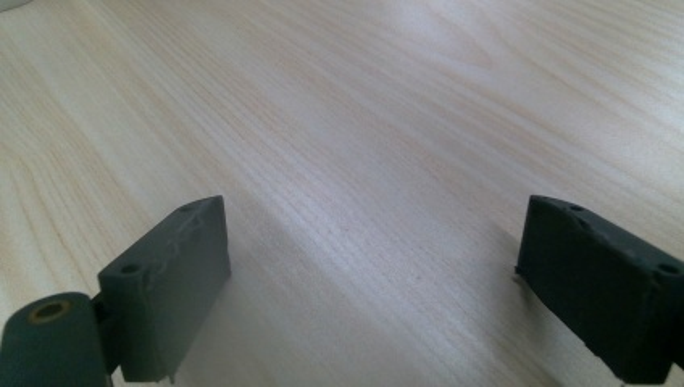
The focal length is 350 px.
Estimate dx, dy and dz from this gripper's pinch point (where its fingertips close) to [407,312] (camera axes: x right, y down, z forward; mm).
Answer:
(14, 35, 9)

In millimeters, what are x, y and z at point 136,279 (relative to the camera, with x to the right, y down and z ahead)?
(-36, 15, 61)

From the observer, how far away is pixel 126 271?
0.209ft

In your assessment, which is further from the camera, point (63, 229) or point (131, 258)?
point (63, 229)

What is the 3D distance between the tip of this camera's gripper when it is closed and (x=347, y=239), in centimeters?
2.7

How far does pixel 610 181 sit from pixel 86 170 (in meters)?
0.227

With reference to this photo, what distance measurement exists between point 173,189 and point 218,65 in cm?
7.7

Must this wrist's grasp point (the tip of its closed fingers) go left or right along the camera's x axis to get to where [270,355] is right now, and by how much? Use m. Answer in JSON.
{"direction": "left", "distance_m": 0.032}

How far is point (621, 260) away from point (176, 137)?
0.549 ft

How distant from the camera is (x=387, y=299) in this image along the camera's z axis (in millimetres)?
124

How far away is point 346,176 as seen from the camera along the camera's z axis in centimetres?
14.9

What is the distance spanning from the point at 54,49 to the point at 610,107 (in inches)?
11.69

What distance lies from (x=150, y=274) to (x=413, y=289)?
8.9cm

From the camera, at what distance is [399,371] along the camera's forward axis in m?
0.112

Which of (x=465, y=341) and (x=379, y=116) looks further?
(x=379, y=116)

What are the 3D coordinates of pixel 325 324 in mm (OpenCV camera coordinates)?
(-6, 45, 120)

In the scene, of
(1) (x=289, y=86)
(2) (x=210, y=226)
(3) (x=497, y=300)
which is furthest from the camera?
(1) (x=289, y=86)

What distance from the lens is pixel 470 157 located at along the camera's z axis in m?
0.153

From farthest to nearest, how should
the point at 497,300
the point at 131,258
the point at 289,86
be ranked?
the point at 289,86, the point at 497,300, the point at 131,258

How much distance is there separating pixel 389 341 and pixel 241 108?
12.4 cm

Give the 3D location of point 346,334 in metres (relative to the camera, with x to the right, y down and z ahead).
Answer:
(0.002, 0.048, 0.118)

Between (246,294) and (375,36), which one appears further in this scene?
(375,36)

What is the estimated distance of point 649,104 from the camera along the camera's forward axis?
16.5cm

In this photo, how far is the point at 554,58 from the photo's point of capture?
0.597ft

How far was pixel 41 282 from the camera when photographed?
13.2 cm

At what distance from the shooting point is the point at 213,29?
201 mm

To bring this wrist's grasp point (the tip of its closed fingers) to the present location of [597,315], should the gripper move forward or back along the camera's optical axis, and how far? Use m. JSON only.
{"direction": "back", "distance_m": 0.038}
